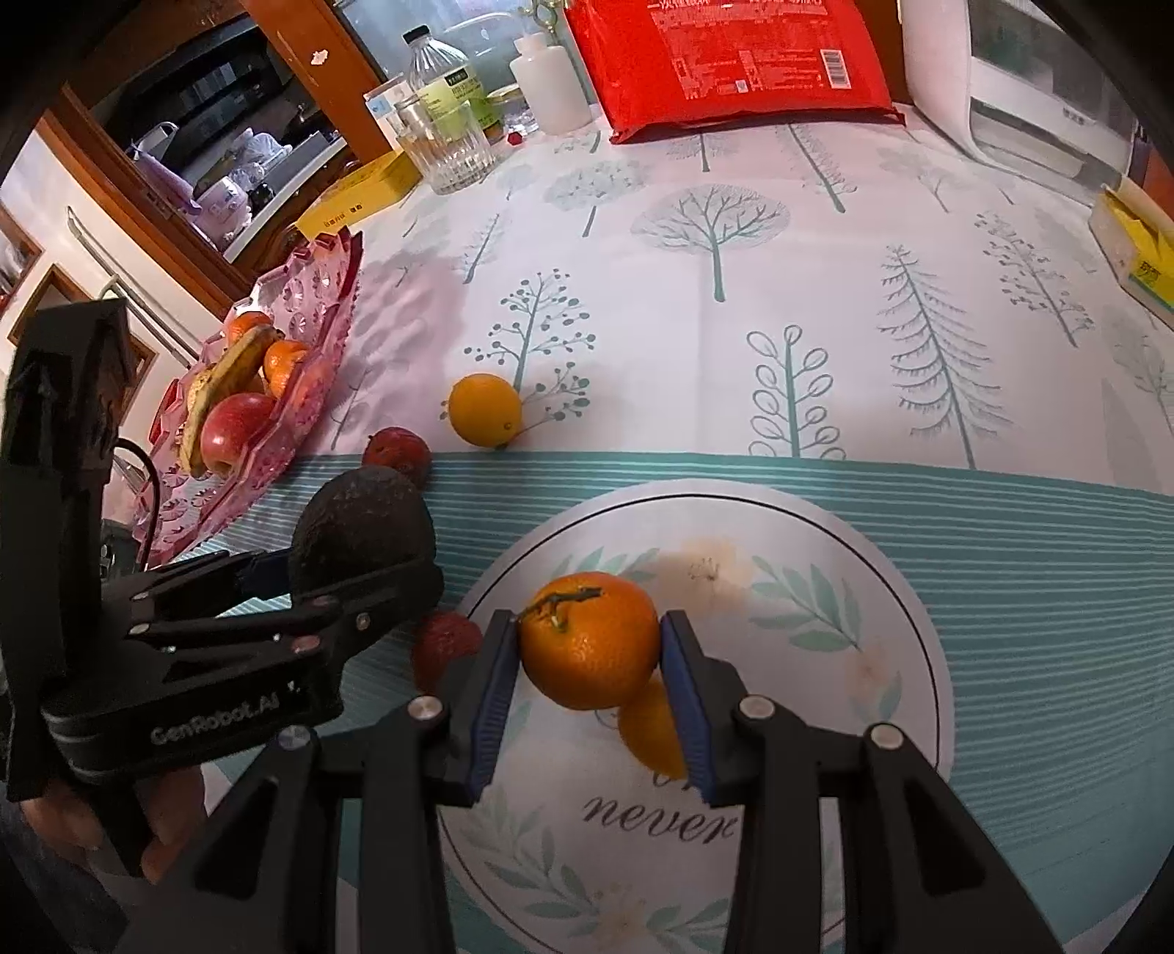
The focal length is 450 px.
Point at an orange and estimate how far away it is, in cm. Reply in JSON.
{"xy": [588, 630], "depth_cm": 10.6}
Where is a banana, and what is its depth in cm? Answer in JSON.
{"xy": [238, 365], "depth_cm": 23.1}
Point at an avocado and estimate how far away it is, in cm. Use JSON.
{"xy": [365, 521], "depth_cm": 14.6}
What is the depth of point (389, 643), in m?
0.183
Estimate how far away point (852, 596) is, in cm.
13.5
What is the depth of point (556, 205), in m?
0.286
